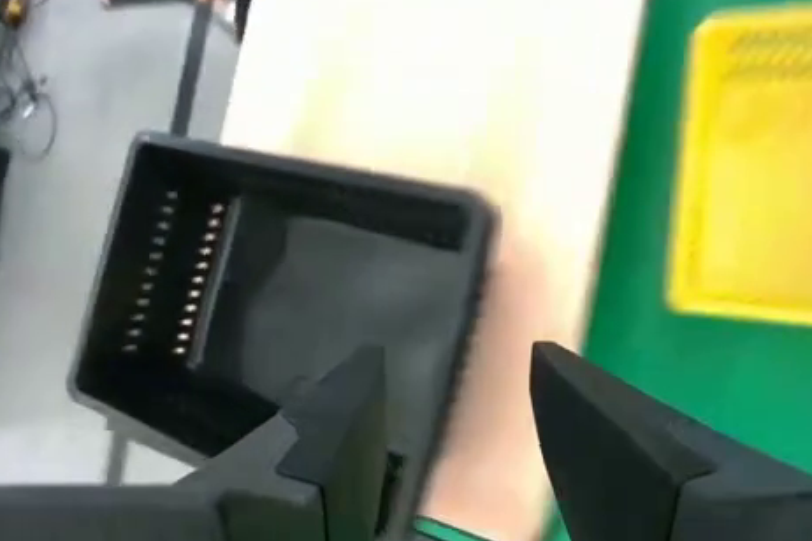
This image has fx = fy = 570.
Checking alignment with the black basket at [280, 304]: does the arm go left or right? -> left
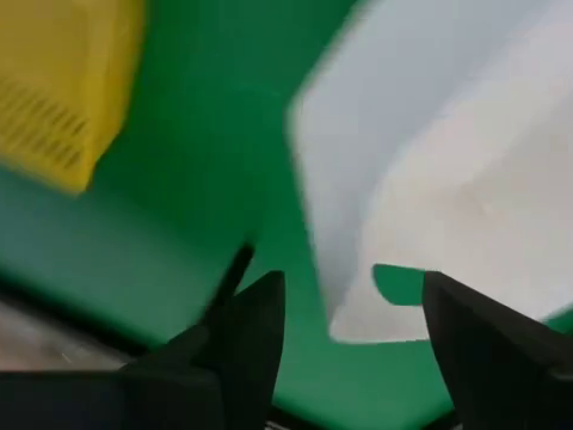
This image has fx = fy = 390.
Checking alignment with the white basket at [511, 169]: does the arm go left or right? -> right
